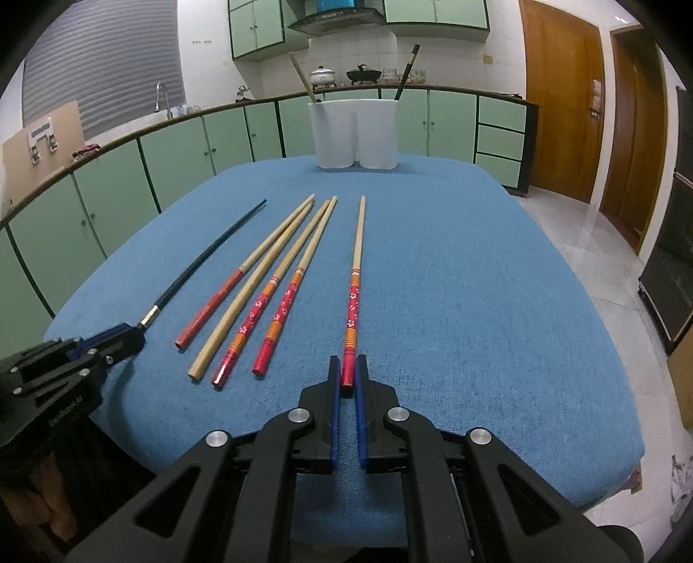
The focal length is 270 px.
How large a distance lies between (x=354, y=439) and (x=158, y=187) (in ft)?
5.573

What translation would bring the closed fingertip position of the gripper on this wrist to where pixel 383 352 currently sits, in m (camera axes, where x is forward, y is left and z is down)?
(0.010, -0.019, -0.006)

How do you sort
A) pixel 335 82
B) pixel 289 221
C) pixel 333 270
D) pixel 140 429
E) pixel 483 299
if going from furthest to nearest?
pixel 335 82 > pixel 289 221 > pixel 333 270 > pixel 483 299 > pixel 140 429

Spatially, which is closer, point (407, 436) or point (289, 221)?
point (407, 436)

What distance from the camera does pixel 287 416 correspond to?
0.255ft

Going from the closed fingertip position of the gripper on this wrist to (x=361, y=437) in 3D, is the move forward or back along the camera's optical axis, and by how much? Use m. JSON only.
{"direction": "back", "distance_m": 0.054}

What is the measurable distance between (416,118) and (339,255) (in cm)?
200.3

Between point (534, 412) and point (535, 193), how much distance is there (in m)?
2.527

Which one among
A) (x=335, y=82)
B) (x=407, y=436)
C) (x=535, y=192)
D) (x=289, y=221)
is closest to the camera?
(x=407, y=436)

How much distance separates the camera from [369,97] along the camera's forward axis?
5.417 feet

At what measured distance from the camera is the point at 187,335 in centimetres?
14.9

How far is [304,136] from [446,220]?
2.290m

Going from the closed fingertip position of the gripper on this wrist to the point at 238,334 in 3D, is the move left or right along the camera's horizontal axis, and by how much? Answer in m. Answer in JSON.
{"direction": "left", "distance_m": 0.065}

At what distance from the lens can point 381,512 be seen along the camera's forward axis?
0.079 m

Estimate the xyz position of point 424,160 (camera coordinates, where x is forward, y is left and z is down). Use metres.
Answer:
(0.464, -0.154, -0.268)

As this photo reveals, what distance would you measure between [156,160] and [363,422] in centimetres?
171.9

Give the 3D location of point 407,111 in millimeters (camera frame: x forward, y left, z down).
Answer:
(1623, -462, -1390)

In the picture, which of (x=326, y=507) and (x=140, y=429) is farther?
(x=140, y=429)

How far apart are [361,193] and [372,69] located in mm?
2513

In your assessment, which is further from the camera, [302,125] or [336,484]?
[302,125]

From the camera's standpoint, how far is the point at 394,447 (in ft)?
0.225

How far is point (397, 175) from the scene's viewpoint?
378mm

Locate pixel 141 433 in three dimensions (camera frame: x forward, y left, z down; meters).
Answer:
(0.101, 0.115, 0.078)

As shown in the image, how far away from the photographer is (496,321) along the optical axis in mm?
149

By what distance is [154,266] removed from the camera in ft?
0.766

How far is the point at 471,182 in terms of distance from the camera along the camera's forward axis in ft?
1.174

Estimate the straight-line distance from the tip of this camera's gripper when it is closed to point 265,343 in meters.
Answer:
0.049
